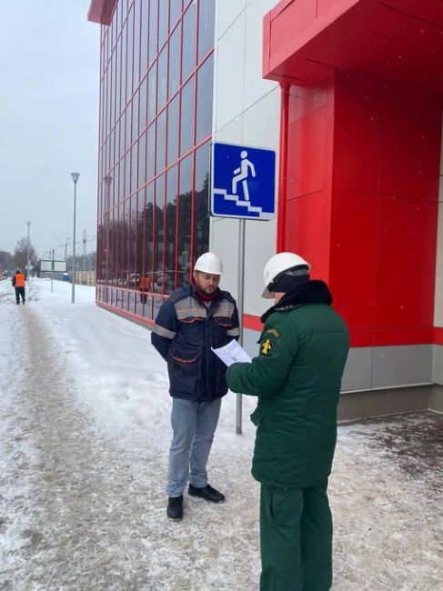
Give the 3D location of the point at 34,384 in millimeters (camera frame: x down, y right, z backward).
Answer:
(1302, -2752, -6684)

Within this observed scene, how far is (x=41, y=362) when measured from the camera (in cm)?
819

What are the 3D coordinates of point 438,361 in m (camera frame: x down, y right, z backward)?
(0.82, 2.69, -5.62)

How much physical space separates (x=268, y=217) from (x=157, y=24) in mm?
10992

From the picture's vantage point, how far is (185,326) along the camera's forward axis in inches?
129

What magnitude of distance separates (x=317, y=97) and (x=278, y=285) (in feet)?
12.4

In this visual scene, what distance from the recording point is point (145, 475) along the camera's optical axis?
3.85 meters

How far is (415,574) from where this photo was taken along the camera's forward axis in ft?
8.78

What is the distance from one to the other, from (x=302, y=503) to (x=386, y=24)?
154 inches

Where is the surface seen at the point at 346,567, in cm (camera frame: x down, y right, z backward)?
(163, 74, -272)

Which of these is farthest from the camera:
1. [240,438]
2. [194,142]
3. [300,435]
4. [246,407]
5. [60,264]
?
[60,264]

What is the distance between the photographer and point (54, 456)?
4160 millimetres

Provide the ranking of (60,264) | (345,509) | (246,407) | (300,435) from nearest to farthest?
(300,435) → (345,509) → (246,407) → (60,264)

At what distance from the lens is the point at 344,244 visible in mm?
5031

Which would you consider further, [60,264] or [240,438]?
[60,264]

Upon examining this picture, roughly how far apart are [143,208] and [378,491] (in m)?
11.8

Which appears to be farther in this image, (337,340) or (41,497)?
(41,497)

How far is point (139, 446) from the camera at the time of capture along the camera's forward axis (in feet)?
14.6

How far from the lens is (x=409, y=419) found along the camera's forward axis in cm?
541

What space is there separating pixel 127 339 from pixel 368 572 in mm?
8513

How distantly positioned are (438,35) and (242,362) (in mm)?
3575

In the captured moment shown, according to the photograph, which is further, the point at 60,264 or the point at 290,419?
the point at 60,264

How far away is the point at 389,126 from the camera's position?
527 centimetres
